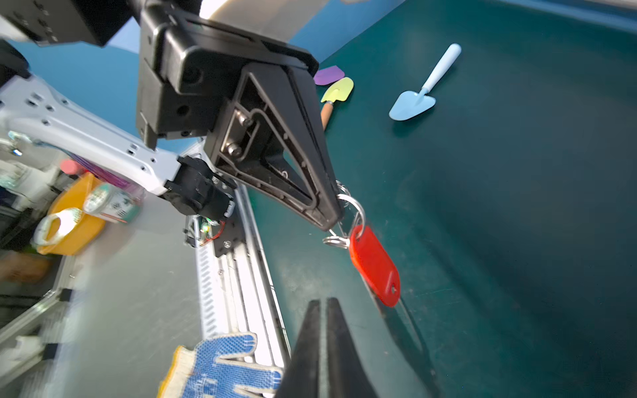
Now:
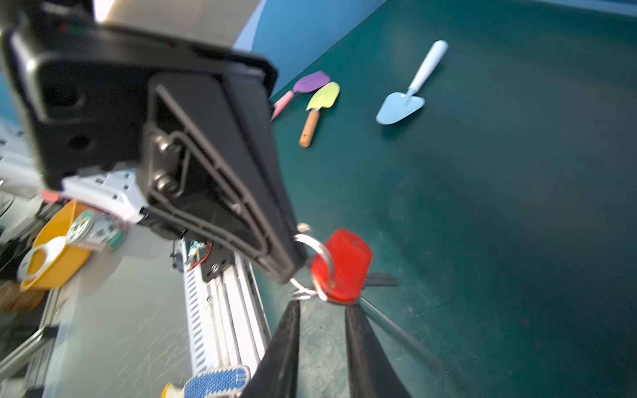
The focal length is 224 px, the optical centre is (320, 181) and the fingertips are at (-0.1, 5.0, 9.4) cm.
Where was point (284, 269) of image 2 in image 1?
[328, 219]
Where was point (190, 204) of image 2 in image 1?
[249, 168]
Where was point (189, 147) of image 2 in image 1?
[263, 121]
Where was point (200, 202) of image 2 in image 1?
[257, 167]
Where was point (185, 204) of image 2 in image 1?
[245, 167]
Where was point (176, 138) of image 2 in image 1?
[256, 113]
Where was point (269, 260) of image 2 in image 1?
[315, 213]
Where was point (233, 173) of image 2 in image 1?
[297, 143]
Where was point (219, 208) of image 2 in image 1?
[271, 173]
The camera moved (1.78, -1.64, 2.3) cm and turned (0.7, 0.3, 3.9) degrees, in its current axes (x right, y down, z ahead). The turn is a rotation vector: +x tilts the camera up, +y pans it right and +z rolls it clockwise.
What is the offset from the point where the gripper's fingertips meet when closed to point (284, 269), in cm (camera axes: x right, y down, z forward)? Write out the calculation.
Match in image 1: (328, 219)
Lens distortion: small
With the camera's turn undone = (328, 219) rotated by (-0.7, -0.3, -3.9) degrees = (330, 221)
Shift in y = 221 - 269 = -48 px
Pixels from centre = 221 - 181 = 40 px
Depth = (focal length × move down - pixels from centre × move ahead) / shift = (224 × (-1.64) - 40 × 2.3) / (-48) = (-367.36 - 92) / (-48) = -459.36 / (-48) = 9.6 cm
Right of the camera ≈ -1.5 cm
Down from the camera ≈ 3.5 cm
Offset = (right, down, depth) - fingertips = (-1.5, 3.5, 9.6) - (-0.1, 5.0, 9.4) = (-1.4, -1.5, 0.2) cm
Between the fingers? maybe
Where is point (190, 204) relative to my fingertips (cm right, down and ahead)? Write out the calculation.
Match in image 1: (249, 168)
Lens distortion: small
With the camera's turn undone = (249, 168) rotated by (-0.7, -0.3, -3.9) degrees = (247, 176)
Shift in x = 247 - 190 = 57 px
Pixels from centre = 247 - 320 = -73 px
Depth = (focal length × move right - pixels from centre × move ahead) / shift = (224 × 1.78 - (-73) × 2.3) / 57 = (398.72 - (-167.9)) / 57 = 566.62 / 57 = 9.9 cm
Right of the camera = (x - centre x) × depth / focal length = (190 - 320) × 9.9 / 224 = -5.7 cm
Down from the camera = (y - centre y) × depth / focal length = (204 - 181) × 9.9 / 224 = 1.0 cm
Offset = (right, down, depth) - fingertips = (-5.7, 1.0, 9.9) - (-0.1, 5.0, 9.4) = (-5.6, -4.0, 0.5) cm
Between the fingers? no
